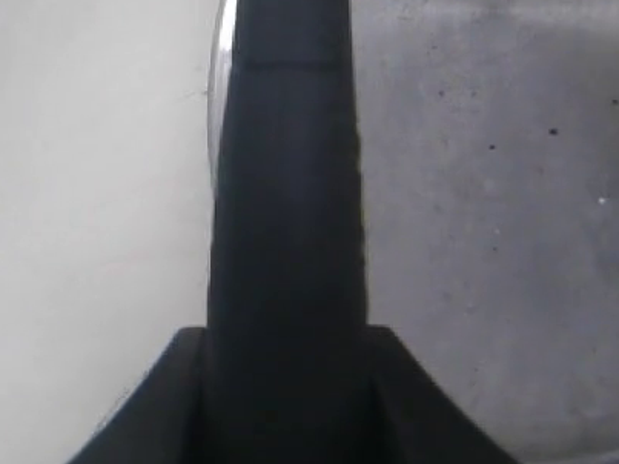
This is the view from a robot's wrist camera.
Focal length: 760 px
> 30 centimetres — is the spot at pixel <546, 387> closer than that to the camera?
Yes.
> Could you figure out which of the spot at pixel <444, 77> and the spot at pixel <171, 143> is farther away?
The spot at pixel <171, 143>.
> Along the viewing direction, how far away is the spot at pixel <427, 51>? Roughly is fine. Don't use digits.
Nineteen centimetres.
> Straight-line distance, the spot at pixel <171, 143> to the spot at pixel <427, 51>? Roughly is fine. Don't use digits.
Fourteen centimetres.
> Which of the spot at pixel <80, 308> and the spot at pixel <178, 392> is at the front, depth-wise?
The spot at pixel <178, 392>.
